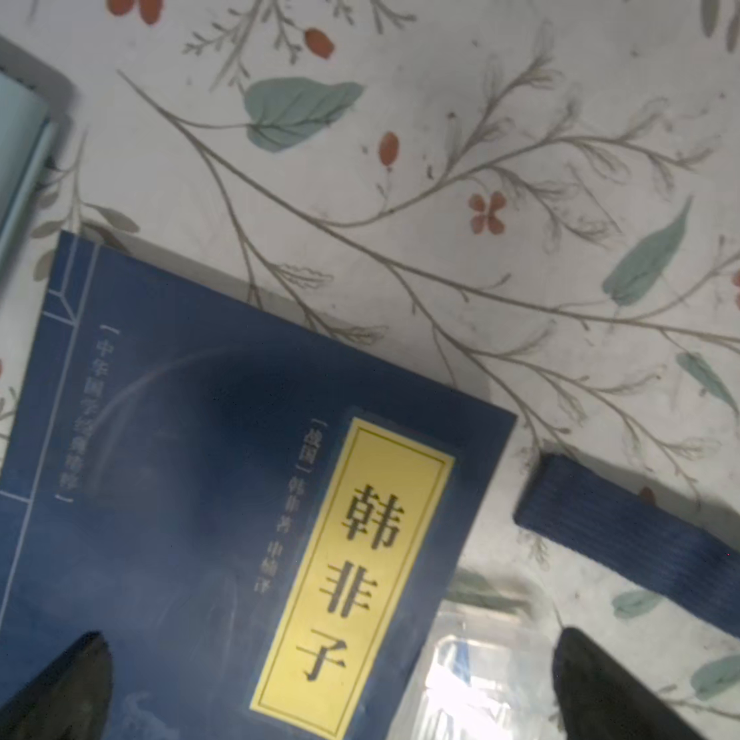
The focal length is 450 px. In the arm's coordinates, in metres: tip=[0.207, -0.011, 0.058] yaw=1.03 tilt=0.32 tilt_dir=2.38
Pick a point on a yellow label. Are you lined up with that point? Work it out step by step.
Yellow label: pixel (387, 484)
Going straight down, the gripper lands at: (314, 558)
Error right in the image ~ 0.021 m
Error up in the image ~ 0.022 m
Image right, in the arm's axes = (cos(yaw), sin(yaw)) = (cos(1.03), sin(1.03)) = (0.515, 0.857)
Image up, in the arm's axes = (-sin(yaw), cos(yaw)) = (-0.857, 0.515)
Move = error right * image right + error up * image up = 0.021 * (0.515, 0.857) + 0.022 * (-0.857, 0.515) = (-0.008, 0.029) m
Target = tip + move = (0.207, -0.011) + (-0.008, 0.029) = (0.199, 0.018) m
Distance to move = sqrt((-0.008)**2 + 0.029**2) = 0.030 m
Lined up (within 0.02 m)? 0.030 >= 0.02, so no
